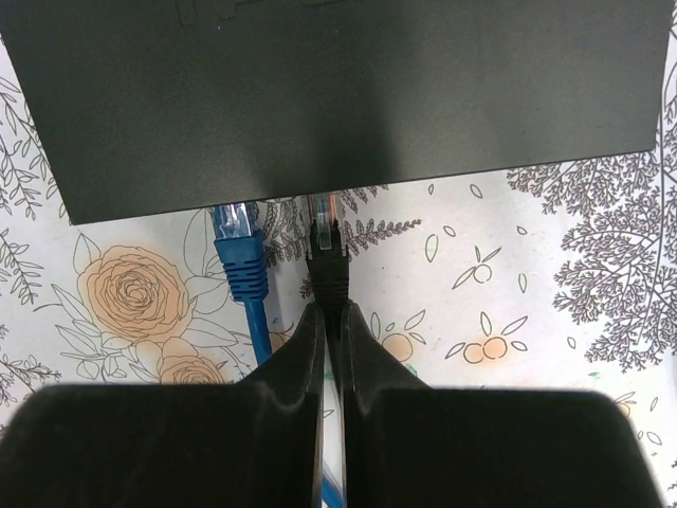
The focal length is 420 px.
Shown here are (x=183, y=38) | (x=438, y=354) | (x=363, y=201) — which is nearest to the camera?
(x=183, y=38)

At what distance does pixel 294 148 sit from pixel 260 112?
12 mm

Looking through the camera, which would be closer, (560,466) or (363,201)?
(560,466)

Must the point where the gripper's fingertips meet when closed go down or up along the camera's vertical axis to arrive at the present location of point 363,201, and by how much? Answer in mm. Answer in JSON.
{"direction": "up", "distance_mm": 38}

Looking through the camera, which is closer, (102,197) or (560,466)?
(560,466)

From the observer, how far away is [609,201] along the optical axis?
0.136 m

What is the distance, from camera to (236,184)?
0.366ft

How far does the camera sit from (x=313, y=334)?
0.355ft

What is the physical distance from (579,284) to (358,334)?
90mm

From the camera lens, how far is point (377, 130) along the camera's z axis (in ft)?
0.346

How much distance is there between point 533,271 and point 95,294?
0.159 meters

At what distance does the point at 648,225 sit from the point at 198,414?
0.158m

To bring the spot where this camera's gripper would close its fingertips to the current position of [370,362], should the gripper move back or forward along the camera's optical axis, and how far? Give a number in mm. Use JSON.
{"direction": "back", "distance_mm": 59}

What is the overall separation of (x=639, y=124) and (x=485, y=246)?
0.181 feet

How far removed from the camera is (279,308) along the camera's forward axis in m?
0.153

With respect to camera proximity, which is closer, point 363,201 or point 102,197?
point 102,197

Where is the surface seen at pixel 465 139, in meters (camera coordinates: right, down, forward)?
(0.032, -0.031, 0.106)

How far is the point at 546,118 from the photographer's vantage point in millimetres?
104

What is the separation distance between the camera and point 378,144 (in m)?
0.107

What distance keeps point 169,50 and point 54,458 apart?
0.097 metres

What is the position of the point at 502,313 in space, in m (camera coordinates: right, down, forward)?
(0.060, 0.020, 0.151)

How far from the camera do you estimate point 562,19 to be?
0.096m

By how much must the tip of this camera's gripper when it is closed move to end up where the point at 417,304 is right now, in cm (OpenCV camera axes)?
(3.0, -0.3, 0.2)

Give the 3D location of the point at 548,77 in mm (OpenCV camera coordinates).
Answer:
(51, -44, 100)

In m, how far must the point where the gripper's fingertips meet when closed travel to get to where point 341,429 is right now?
0.054

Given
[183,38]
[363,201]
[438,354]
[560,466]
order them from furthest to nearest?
[438,354]
[363,201]
[183,38]
[560,466]

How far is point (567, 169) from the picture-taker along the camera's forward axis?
132mm
